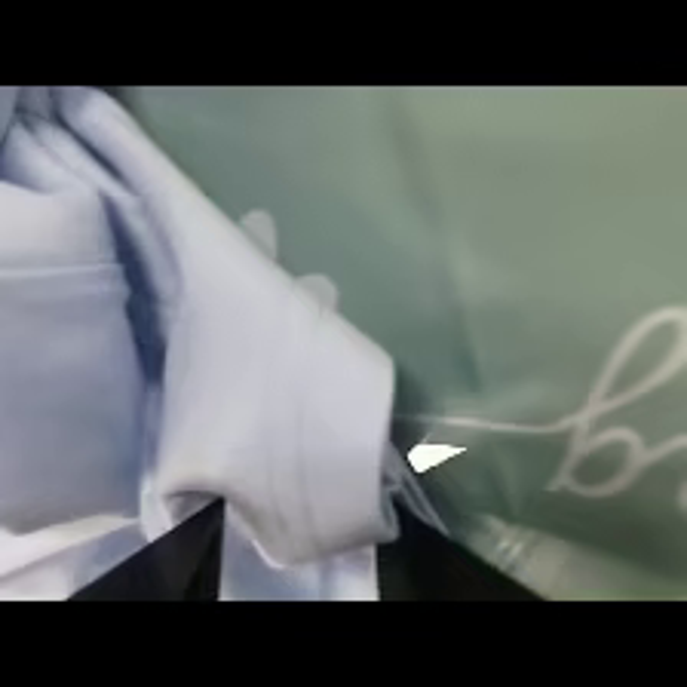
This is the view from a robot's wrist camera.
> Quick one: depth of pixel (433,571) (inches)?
About 5.9 in.
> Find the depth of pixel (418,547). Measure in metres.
0.161 m from the camera.
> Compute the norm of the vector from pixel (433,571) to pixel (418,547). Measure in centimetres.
Straight line: 1.2 cm.
